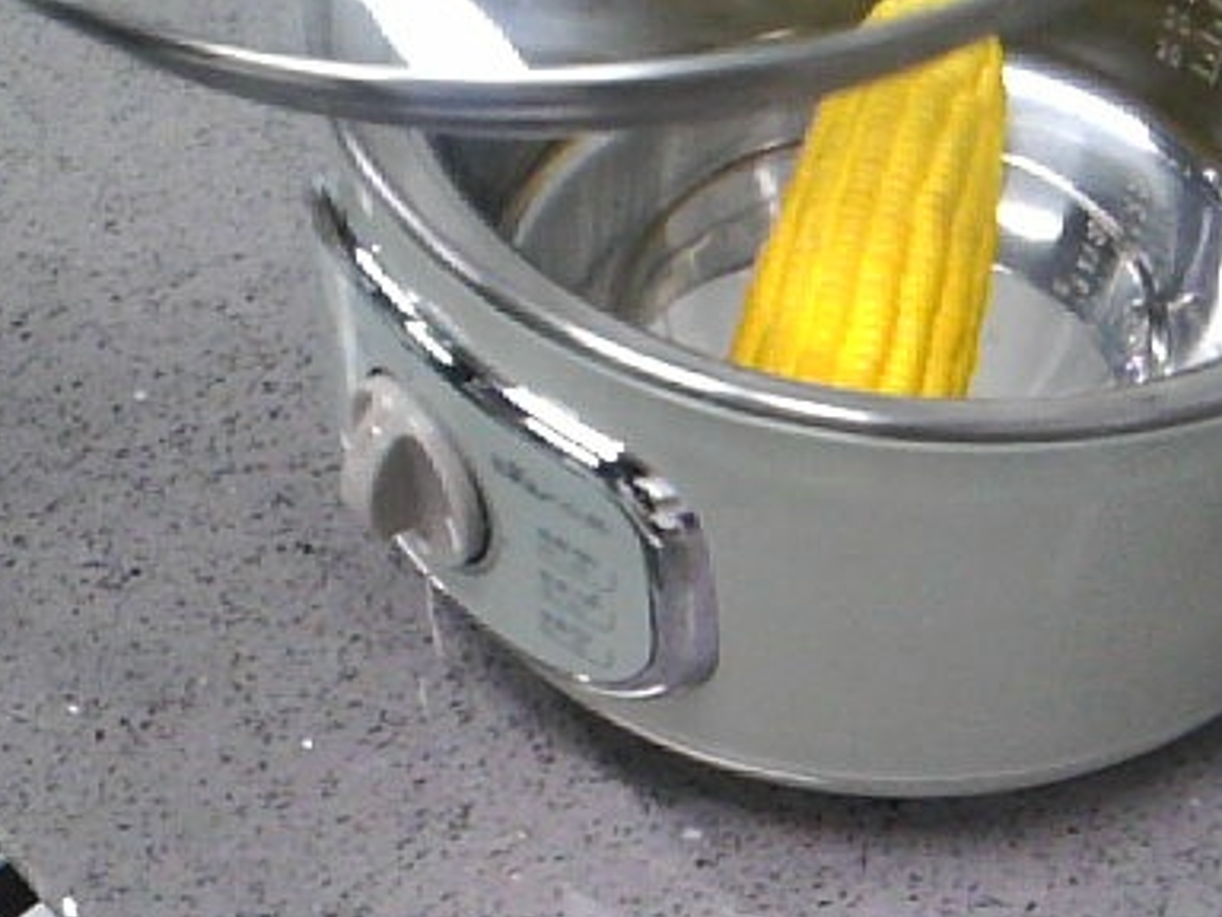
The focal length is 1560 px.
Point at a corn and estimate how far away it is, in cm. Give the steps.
Location: (870, 272)
Edge pixels: (786, 189), (993, 226)
Size in the image = sqrt((993 - 786)**2 + (226 - 189)**2) = 210 px
Real size ~ 4.5 cm
Distance from the camera = focal length * real size / size in the image = 1560 * 4.5 / 210 = 33.4 cm
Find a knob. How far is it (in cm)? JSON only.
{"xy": [412, 485], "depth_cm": 29.8}
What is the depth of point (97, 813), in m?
0.352
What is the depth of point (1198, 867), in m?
0.347
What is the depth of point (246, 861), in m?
0.346
